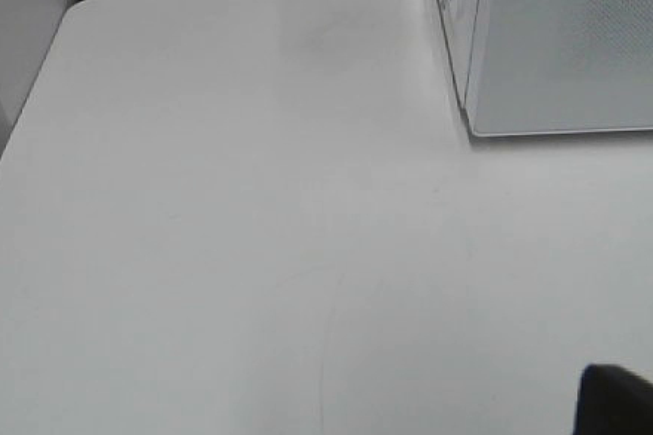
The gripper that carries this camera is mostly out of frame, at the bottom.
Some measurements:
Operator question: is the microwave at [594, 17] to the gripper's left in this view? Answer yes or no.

No

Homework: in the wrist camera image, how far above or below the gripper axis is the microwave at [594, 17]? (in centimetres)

up by 3.4

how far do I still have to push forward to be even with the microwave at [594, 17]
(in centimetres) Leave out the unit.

36.2

